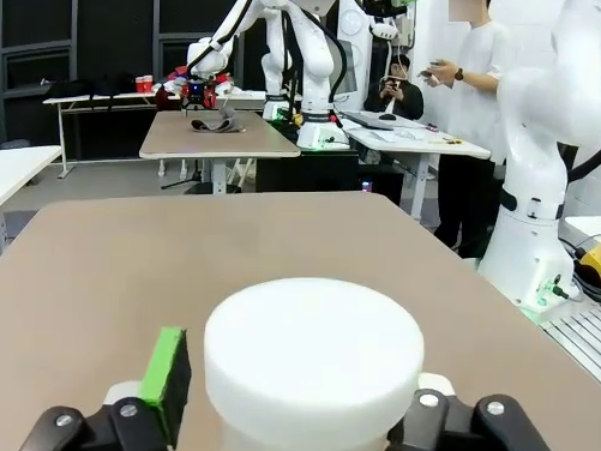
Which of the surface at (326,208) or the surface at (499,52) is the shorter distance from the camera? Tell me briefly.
The surface at (326,208), I think.
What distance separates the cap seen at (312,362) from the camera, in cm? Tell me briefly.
It's 9.1 cm away.
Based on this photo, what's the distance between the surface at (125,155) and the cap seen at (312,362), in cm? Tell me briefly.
Estimated: 487.7 cm.
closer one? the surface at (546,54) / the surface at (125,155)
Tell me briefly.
Looks like the surface at (546,54).
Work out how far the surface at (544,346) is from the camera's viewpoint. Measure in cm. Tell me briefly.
The surface at (544,346) sits about 36.6 cm away.
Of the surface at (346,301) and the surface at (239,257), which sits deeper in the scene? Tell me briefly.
The surface at (239,257) sits farther back.
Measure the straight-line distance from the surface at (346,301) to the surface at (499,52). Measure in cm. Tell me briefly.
Roughly 218.2 cm.
